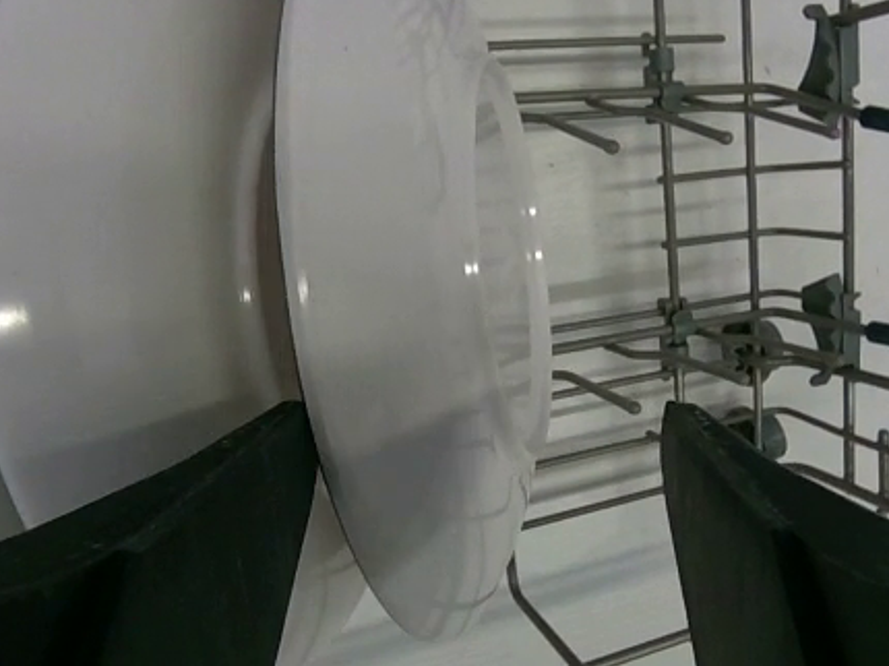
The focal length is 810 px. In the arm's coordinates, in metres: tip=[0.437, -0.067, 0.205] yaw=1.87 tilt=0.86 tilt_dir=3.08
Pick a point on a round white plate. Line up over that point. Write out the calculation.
Round white plate: pixel (120, 271)
Going straight down, the gripper lands at: (471, 410)
Offset right in the image ~ -0.061 m
Offset up in the image ~ 0.027 m
Image right, in the arm's axes = (cos(yaw), sin(yaw)) = (cos(1.87), sin(1.87)) = (-0.295, 0.956)
Image up, in the arm's axes = (-sin(yaw), cos(yaw)) = (-0.956, -0.295)
Move = offset right * image right + offset up * image up = -0.061 * (-0.295, 0.956) + 0.027 * (-0.956, -0.295) = (-0.008, -0.066) m
New position = tip + move = (0.437, -0.067) + (-0.008, -0.066) = (0.429, -0.133) m
Distance to move = sqrt((-0.008)**2 + (-0.066)**2) = 0.066 m
Already lined up (within 0.02 m)? 0.066 >= 0.02, so no
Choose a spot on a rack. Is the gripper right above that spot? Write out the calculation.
Rack: pixel (681, 340)
Going straight down, the gripper lands at: (471, 410)
Offset right in the image ~ 0.151 m
Offset up in the image ~ -0.008 m (measured parallel to the ground, though from here the point appears above the landing spot)
Image right, in the arm's axes = (cos(yaw), sin(yaw)) = (cos(1.87), sin(1.87)) = (-0.295, 0.956)
Image up, in the arm's axes = (-sin(yaw), cos(yaw)) = (-0.956, -0.295)
Move = offset right * image right + offset up * image up = 0.151 * (-0.295, 0.956) + (-0.008) * (-0.956, -0.295) = (-0.037, 0.147) m
New position = tip + move = (0.437, -0.067) + (-0.037, 0.147) = (0.400, 0.080) m
Distance to move = sqrt((-0.037)**2 + 0.147**2) = 0.152 m
Lined up (within 0.02 m)? 0.152 >= 0.02, so no
